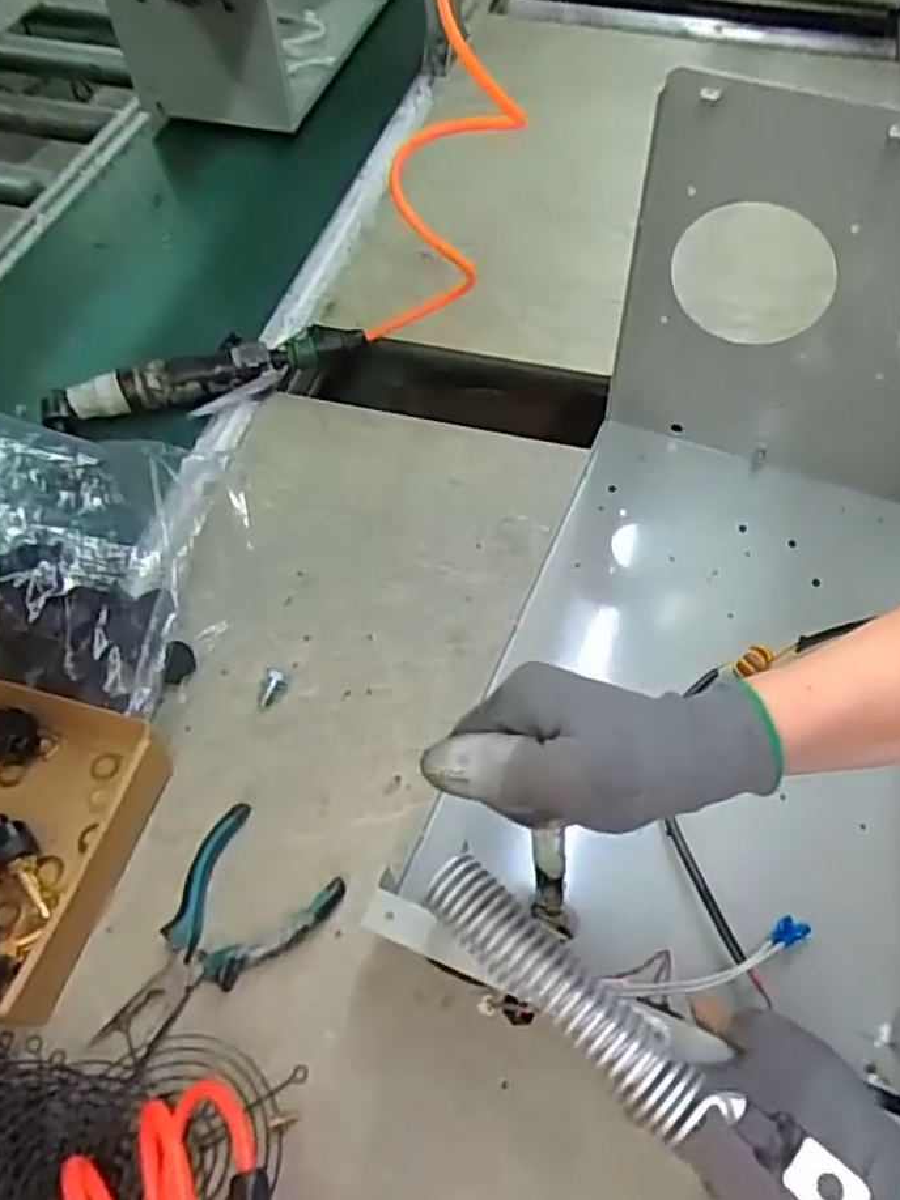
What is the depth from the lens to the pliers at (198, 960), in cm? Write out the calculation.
Edge pixels: (89, 1049), (342, 879)
Actual size parallel to the image plane: about 18.6 cm
Size in pixels = sqrt((342 - 89)^2 + (1049 - 879)^2) = 305 px
Focal length: about 830 px
Distance from the camera = focal length * actual size / size in pixels = 830 * 18.6 / 305 = 50.6 cm
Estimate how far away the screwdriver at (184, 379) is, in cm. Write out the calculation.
Edge pixels: (42, 423), (366, 339)
Actual size parallel to the image plane: about 30.5 cm
Size in pixels = sqrt((366 - 42)^2 + (423 - 339)^2) = 335 px
Distance from the camera = focal length * actual size / size in pixels = 830 * 30.5 / 335 = 75.6 cm
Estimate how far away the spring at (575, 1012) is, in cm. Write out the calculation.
Edge pixels: (432, 879), (700, 1122)
Actual size parallel to the image plane: about 15.9 cm
Size in pixels = sqrt((700 - 432)^2 + (1122 - 879)^2) = 362 px
Distance from the camera = focal length * actual size / size in pixels = 830 * 15.9 / 362 = 36.5 cm
